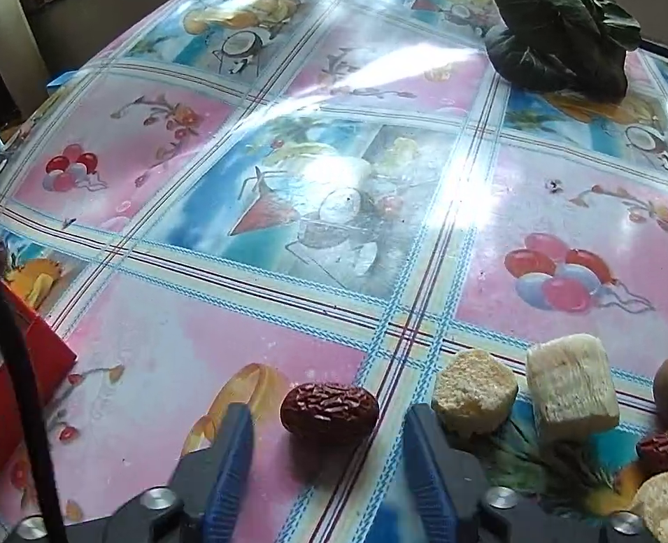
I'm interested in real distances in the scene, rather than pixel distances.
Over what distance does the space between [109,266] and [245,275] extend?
76 millimetres

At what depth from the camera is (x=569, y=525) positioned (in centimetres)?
6.6

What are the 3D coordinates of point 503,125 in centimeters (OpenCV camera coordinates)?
(10.0, -8.8, 23.2)

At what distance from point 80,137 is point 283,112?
149mm

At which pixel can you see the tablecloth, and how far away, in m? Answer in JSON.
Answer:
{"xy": [387, 201], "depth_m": 0.194}

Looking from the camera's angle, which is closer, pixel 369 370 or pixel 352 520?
pixel 352 520

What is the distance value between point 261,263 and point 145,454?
0.293 feet

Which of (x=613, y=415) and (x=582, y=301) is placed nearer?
(x=613, y=415)

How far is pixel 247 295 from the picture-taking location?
0.549ft

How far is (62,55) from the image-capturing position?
146.2 cm

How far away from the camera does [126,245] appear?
7.89 inches

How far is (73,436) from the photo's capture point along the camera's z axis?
0.436ft

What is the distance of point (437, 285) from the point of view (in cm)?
15.9

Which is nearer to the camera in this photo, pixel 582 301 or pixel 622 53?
pixel 582 301

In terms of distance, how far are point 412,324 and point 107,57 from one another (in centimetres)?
34.0

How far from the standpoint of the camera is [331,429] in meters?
0.114

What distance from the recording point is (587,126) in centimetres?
23.0

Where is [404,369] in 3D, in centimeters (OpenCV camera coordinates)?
(2.3, 3.2, 13.8)
